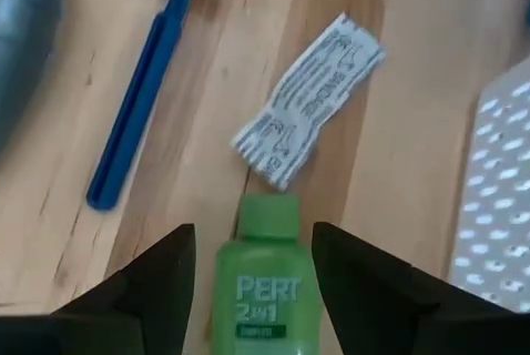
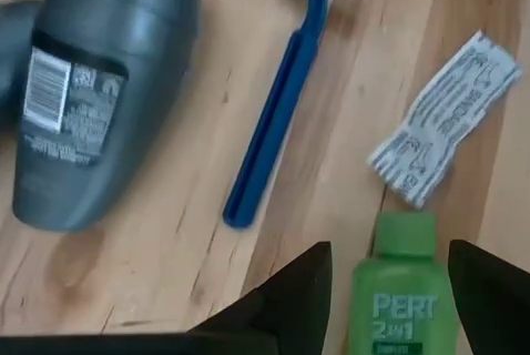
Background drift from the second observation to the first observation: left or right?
left

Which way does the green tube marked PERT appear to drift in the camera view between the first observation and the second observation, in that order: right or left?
right

